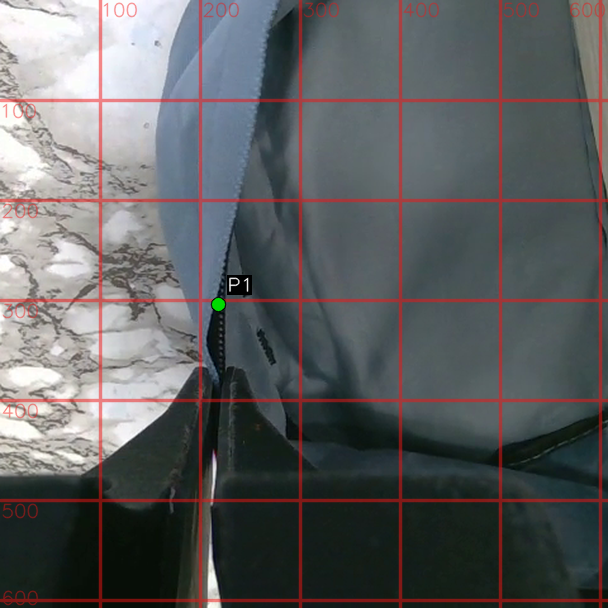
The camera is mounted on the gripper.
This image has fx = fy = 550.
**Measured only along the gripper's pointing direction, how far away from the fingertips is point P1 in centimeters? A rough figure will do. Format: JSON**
{"estimate_cm": 1}

